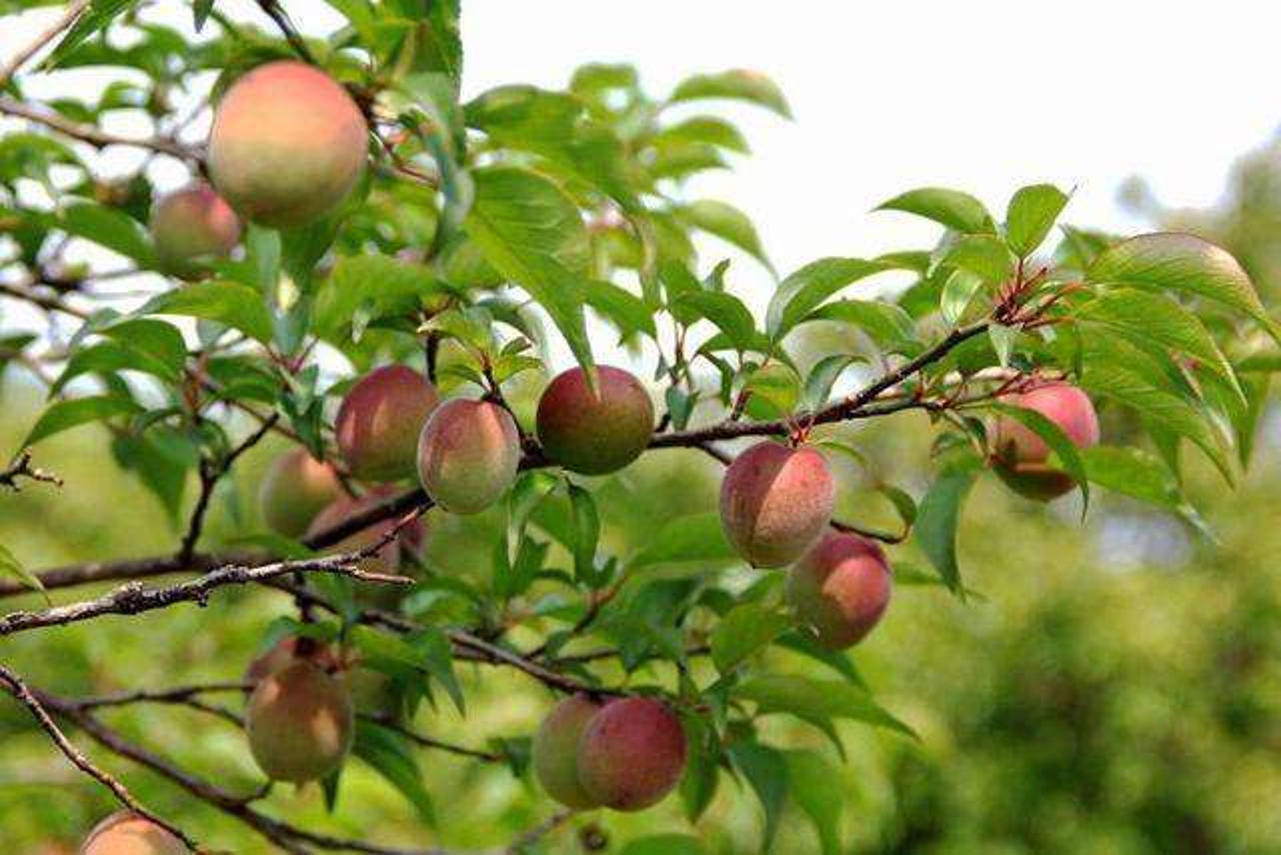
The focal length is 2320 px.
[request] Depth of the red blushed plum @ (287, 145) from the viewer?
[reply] 23.3 in
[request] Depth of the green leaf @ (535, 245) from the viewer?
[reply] 25.6 in
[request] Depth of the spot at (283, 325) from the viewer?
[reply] 31.3 in
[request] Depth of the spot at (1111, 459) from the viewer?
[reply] 32.6 in
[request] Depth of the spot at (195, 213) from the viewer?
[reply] 37.0 in
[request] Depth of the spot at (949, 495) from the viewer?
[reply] 33.0 in
